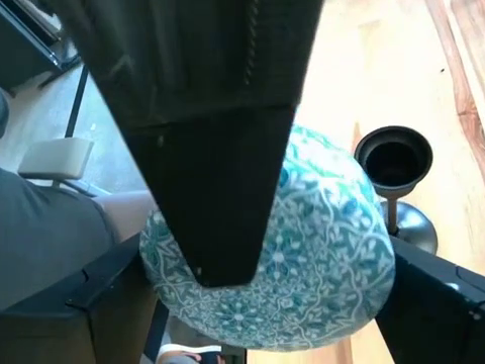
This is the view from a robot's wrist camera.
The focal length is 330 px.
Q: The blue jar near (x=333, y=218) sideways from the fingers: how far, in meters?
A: Right: 0.012 m.
